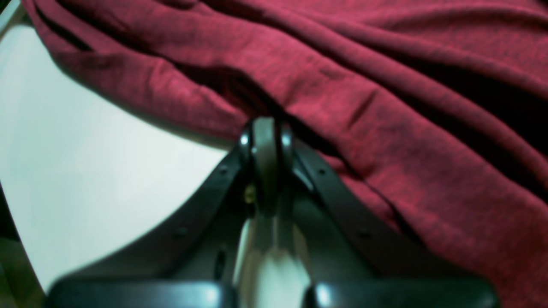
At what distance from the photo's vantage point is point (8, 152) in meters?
0.16

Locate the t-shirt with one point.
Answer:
(342, 85)

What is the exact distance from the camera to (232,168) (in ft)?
0.28

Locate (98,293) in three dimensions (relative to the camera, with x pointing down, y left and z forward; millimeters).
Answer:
(22, 28, 36)

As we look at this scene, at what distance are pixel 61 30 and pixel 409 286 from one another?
24.9 cm

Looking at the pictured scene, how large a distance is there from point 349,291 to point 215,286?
2.2cm

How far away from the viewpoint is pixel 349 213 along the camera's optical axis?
6.3cm

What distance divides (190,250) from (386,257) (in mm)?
43

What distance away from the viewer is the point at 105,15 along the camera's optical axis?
15.7 cm

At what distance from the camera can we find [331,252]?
67 mm

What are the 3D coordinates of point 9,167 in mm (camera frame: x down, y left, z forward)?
(9, 177, 153)

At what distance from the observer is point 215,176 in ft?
0.26

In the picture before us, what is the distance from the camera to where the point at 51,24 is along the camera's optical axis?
0.571 ft

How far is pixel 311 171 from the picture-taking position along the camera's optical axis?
0.271 feet
